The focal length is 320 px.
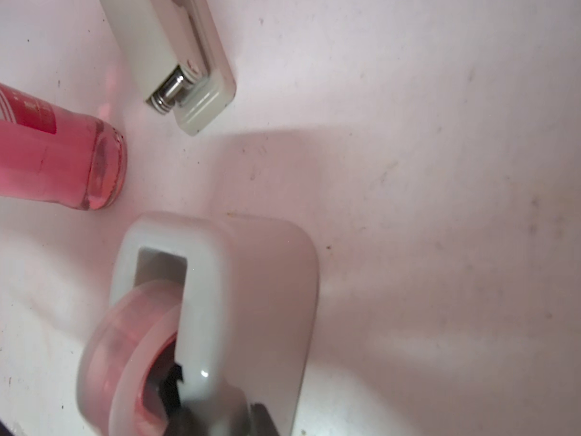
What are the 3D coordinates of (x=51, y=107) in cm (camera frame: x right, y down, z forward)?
(-13.0, -5.7, 15.6)

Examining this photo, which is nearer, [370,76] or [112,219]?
[370,76]

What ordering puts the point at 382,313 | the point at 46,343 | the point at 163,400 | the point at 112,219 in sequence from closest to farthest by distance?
the point at 163,400
the point at 382,313
the point at 112,219
the point at 46,343

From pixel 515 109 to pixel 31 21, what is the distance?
15.70 inches

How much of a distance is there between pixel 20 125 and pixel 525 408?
21.4 centimetres

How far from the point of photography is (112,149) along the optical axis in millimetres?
177

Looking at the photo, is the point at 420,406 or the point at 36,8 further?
the point at 36,8

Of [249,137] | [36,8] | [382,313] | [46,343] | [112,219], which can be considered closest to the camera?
[382,313]

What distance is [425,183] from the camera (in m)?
0.11

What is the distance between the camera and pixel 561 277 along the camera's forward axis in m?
0.10

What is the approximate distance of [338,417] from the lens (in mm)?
115

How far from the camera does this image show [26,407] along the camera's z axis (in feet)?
0.70

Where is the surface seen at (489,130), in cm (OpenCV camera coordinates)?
(5.5, -2.3, 10.8)

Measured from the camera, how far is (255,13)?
0.15m

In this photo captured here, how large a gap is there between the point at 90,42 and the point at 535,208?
27.5 cm

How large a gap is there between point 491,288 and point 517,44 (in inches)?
2.52

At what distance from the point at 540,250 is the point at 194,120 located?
135 mm

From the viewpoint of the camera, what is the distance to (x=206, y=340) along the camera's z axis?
8.5 cm

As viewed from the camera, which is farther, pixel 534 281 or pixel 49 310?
pixel 49 310

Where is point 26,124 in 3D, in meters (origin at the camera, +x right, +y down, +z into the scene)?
(-0.129, -0.043, 0.137)

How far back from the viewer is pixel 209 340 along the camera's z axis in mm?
85

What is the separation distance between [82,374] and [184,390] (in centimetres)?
3.5

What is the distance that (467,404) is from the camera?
3.98 inches
